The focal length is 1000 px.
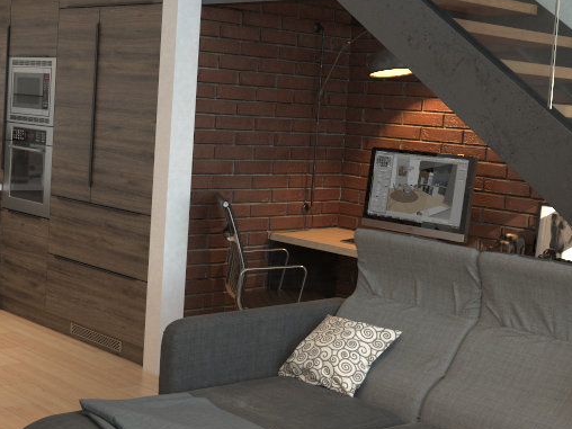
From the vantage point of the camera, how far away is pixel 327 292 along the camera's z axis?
6242mm

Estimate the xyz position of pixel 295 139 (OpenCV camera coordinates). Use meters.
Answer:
(0.06, -0.45, 5.92)

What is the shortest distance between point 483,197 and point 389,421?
2131 mm

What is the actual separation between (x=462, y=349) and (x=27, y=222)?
3417 millimetres

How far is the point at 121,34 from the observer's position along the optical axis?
555 centimetres

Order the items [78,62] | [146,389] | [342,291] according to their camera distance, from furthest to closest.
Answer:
[342,291]
[78,62]
[146,389]

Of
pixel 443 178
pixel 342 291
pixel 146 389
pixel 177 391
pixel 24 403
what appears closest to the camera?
pixel 177 391

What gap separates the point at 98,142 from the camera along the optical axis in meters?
5.75

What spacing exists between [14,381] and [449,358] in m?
2.37

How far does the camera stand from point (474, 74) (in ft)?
13.4

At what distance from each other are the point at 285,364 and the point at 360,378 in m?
0.35

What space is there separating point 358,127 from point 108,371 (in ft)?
6.88

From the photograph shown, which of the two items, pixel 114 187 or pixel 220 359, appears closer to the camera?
pixel 220 359

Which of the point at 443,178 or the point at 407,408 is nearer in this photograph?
the point at 407,408

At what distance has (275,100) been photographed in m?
5.76

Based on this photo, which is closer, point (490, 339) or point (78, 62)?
point (490, 339)

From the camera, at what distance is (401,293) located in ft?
13.9

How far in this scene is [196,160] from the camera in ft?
17.8

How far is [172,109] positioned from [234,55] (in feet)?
1.73

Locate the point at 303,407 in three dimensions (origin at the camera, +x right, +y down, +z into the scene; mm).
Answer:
(61, 698, 3666)

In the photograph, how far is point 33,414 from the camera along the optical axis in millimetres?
4600

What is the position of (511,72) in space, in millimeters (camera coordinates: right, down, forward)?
(896, -566, 4007)

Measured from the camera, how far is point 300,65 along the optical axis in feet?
19.3
